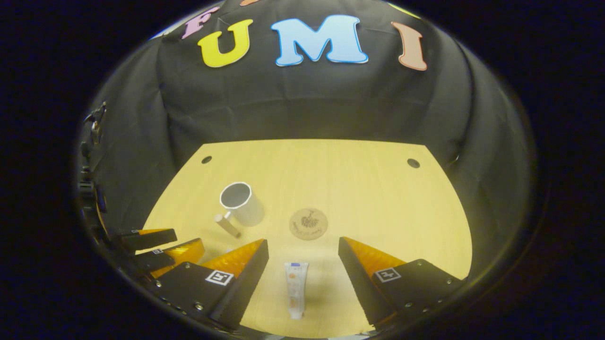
**Verify: width of the round cork coaster at 309,220 > 4.2 cm? (Y/N)**
Y

**If you stretched a string from the white toothpaste tube at 297,267 straight to the round cork coaster at 309,220, how long would it be?**
12.1 cm

